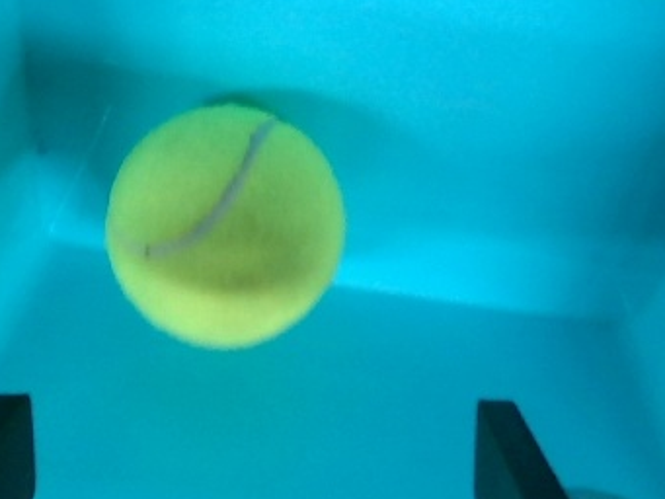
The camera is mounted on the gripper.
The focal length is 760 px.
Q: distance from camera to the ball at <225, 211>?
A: 19.1 centimetres.
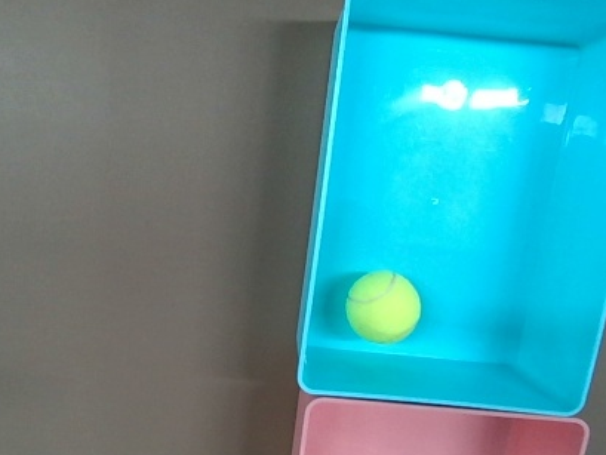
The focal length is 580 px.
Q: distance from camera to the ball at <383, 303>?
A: 49.8 centimetres.
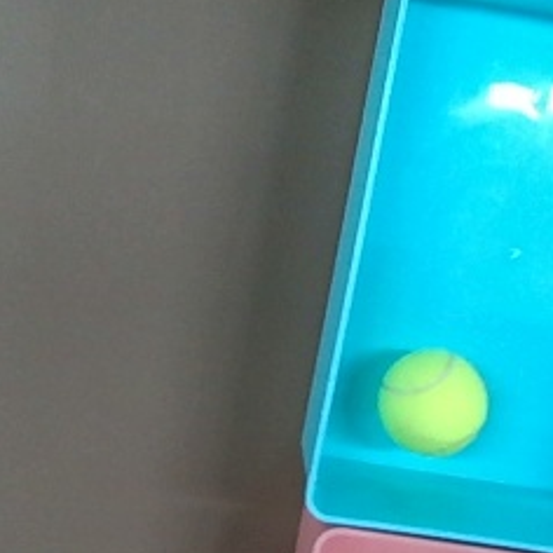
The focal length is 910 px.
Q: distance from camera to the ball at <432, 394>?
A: 54.1 centimetres.
